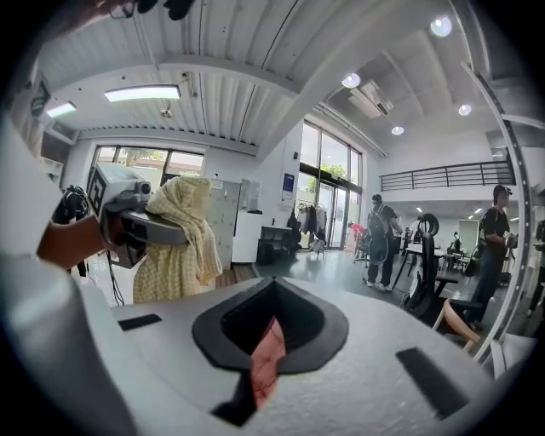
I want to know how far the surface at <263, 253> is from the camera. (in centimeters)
250.8 centimeters.
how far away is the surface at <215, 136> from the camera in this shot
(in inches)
102.0 inches.
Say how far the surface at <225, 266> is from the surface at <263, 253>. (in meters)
0.847 meters.
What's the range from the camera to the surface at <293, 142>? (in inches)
135.7 inches.
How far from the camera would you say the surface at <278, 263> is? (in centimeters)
276.6 centimeters.
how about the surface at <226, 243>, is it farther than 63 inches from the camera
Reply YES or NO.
YES.
